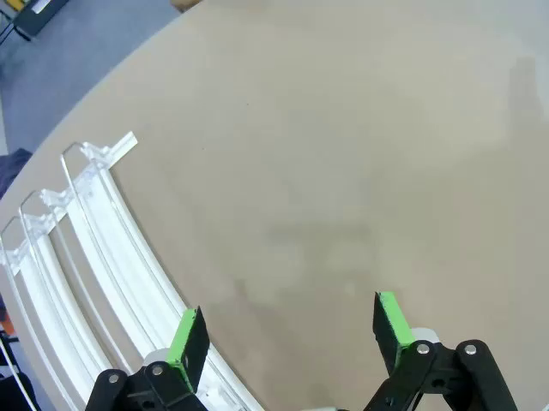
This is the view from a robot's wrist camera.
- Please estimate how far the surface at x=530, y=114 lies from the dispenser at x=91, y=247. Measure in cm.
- Roughly 45.2 cm.
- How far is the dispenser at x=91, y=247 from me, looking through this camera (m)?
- Roughly 0.263 m.
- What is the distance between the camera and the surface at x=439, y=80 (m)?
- Roughly 0.243 m.
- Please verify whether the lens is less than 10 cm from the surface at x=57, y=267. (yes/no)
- No.
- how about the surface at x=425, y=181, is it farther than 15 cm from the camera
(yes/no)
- Yes.
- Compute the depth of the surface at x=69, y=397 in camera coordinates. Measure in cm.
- Roughly 25.6 cm.
